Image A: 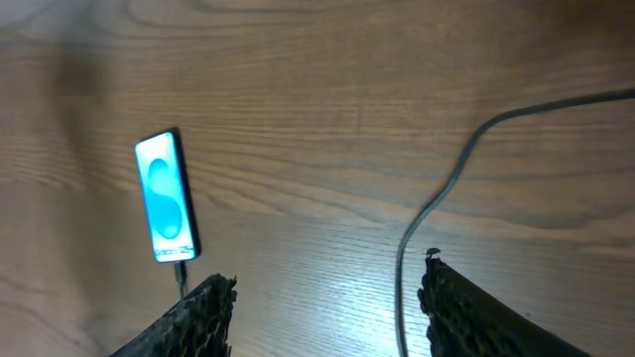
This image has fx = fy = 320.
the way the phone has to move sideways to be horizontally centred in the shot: right.
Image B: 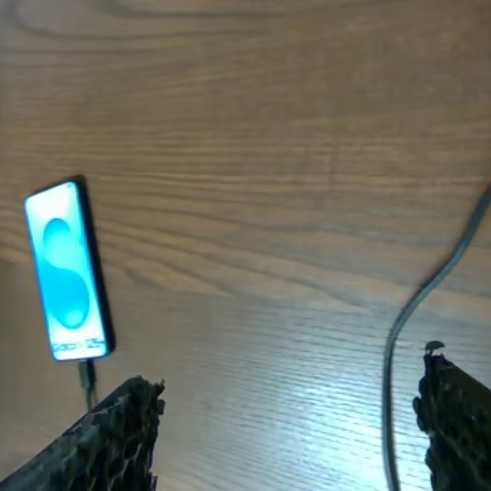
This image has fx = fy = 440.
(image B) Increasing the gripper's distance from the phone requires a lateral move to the right.
